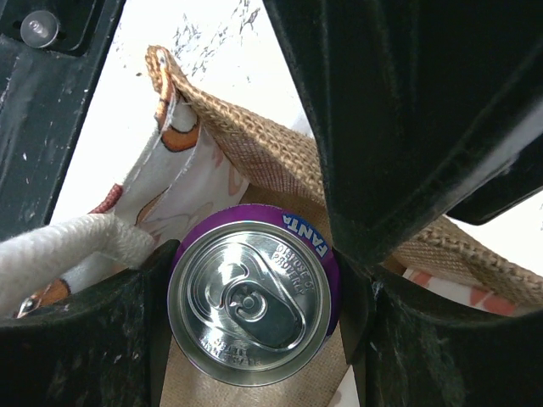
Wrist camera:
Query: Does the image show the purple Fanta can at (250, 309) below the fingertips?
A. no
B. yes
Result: B.
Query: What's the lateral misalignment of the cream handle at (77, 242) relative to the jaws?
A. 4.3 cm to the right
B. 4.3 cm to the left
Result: B.
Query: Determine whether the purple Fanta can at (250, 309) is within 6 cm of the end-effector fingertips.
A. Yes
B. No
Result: A.
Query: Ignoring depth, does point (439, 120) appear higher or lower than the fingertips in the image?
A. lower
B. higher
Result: B.
